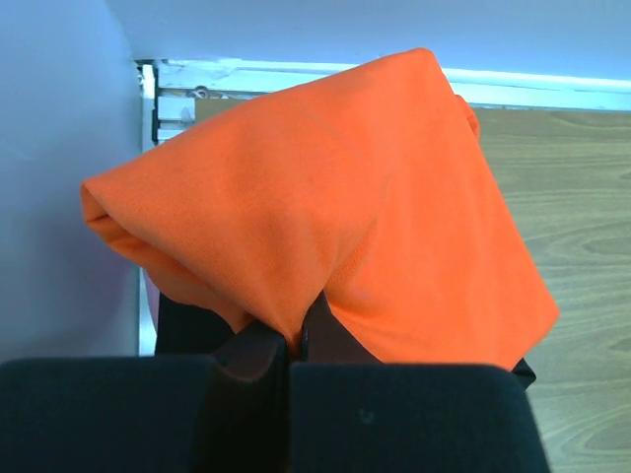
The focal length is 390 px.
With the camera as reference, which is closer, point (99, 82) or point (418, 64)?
point (418, 64)

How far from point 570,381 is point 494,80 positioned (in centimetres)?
28.9

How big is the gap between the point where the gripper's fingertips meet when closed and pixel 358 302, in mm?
23

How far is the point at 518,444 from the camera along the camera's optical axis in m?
0.029

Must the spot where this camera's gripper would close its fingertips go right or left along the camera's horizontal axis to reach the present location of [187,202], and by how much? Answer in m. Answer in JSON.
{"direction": "left", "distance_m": 0.027}

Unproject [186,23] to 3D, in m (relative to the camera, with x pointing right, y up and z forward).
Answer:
(-0.099, 0.165, 0.289)

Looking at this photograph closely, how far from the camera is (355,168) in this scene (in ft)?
0.462

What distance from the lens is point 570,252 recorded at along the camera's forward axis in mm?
358

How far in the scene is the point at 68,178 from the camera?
0.187 metres

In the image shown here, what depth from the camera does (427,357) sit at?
0.558 ft

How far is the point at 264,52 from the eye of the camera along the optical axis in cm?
32.9

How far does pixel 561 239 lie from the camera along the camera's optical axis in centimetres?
35.9

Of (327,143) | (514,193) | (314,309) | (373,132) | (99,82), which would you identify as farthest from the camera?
(514,193)

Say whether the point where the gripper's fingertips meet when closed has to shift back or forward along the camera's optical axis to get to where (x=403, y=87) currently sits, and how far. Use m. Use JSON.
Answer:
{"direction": "forward", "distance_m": 0.045}

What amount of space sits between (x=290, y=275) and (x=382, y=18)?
0.270m

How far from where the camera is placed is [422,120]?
0.201 meters

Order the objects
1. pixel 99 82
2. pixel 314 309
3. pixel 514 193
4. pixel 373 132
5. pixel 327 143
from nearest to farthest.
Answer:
pixel 314 309 → pixel 327 143 → pixel 373 132 → pixel 99 82 → pixel 514 193

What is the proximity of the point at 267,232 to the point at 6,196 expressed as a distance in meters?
0.103

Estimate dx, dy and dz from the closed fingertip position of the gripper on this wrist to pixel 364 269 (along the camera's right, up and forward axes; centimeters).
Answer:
(2.5, 0.7, 0.5)

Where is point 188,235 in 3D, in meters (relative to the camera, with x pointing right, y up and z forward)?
(-0.032, 0.002, 0.096)

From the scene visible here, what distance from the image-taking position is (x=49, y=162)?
168 mm

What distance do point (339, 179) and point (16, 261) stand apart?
125 millimetres

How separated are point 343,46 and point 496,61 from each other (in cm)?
15.1

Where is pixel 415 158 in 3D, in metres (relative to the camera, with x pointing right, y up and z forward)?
(0.049, 0.042, 0.195)

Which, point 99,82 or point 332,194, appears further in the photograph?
point 99,82

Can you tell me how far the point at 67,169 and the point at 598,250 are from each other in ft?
1.416

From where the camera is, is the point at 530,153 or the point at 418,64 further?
the point at 530,153
